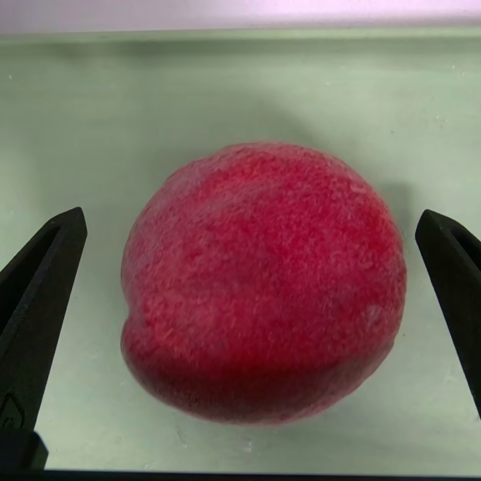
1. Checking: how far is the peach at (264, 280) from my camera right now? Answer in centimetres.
Approx. 7.8 cm.
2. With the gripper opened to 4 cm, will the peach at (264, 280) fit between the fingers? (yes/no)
No.
